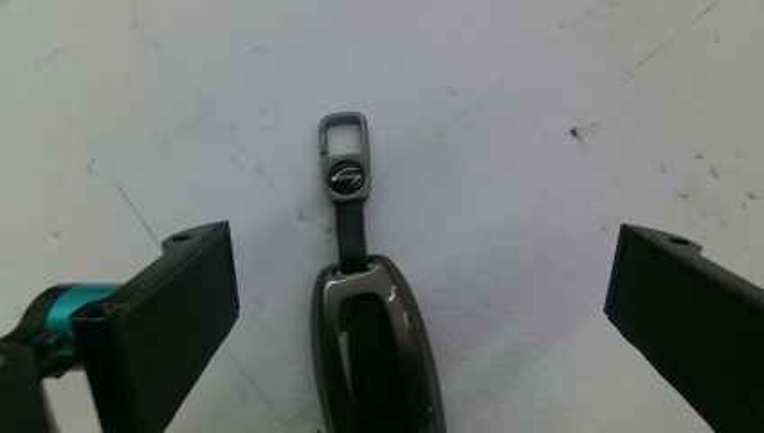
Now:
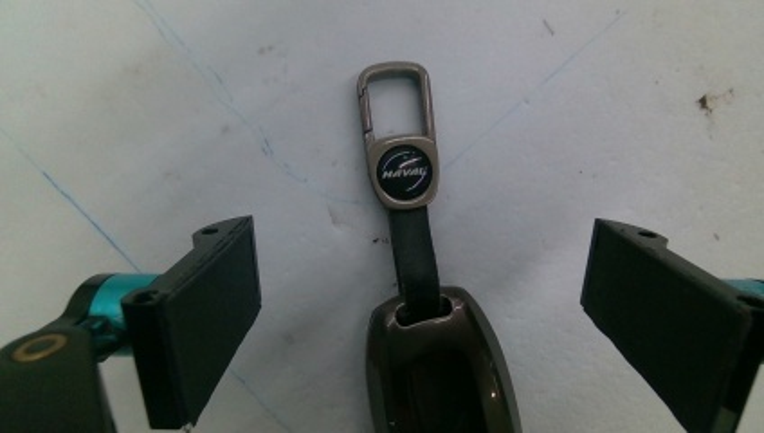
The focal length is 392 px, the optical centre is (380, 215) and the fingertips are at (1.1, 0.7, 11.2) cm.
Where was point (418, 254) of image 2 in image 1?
[352, 231]
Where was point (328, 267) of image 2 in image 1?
[293, 250]
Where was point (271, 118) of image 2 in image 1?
[264, 151]
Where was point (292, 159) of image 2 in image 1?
[275, 176]
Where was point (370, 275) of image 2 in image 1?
[323, 255]
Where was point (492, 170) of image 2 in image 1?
[416, 181]
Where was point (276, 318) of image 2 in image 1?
[251, 287]
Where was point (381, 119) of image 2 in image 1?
[334, 150]
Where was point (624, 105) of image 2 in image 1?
[512, 136]
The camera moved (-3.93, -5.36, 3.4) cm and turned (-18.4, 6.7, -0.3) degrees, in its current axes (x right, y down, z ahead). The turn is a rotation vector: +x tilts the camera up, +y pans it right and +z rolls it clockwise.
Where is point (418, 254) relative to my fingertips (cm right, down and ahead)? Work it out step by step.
Same point in image 1: (352, 231)
Lens distortion: small
Without the rotation = (352, 231) rotated by (18.4, -6.7, 0.3) degrees = (303, 101)
Shift in y = 101 - 254 = -153 px
Pixels from centre = 101 - 215 = -114 px
Depth = (focal length · move down - pixels from centre · move ahead) / shift = (392 · (-5.36) - (-114) · 3.4) / (-153) = (-2101.12 - (-387.6)) / (-153) = -1713.52 / (-153) = 11.2 cm
Right of the camera = (x - centre x) · depth / focal length = (418 - 380) · 11.2 / 392 = 1.1 cm
Down from the camera = (y - centre y) · depth / focal length = (254 - 215) · 11.2 / 392 = 1.1 cm
From the fingertips = (right, down, depth) - fingertips = (1.1, 1.1, 11.2) - (1.1, 0.7, 11.2) = (0.0, 0.4, 0.0) cm
Would the fingertips close on that exact spot? yes
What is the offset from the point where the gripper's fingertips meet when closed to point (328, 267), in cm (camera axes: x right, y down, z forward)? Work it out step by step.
Same point in image 1: (293, 250)
Lens distortion: small
Without the rotation = (293, 250) rotated by (18.4, -6.7, 0.3) degrees = (240, 121)
Shift in y = 121 - 267 = -146 px
Pixels from centre = 121 - 215 = -94 px
Depth = (focal length · move down - pixels from centre · move ahead) / shift = (392 · (-5.36) - (-94) · 3.4) / (-146) = (-2101.12 - (-319.6)) / (-146) = -1781.52 / (-146) = 12.2 cm
Right of the camera = (x - centre x) · depth / focal length = (328 - 380) · 12.2 / 392 = -1.6 cm
Down from the camera = (y - centre y) · depth / focal length = (267 - 215) · 12.2 / 392 = 1.6 cm
From the fingertips = (right, down, depth) - fingertips = (-1.6, 1.6, 12.2) - (1.1, 0.7, 11.2) = (-2.7, 0.9, 1.0) cm
Would the fingertips close on that exact spot? maybe
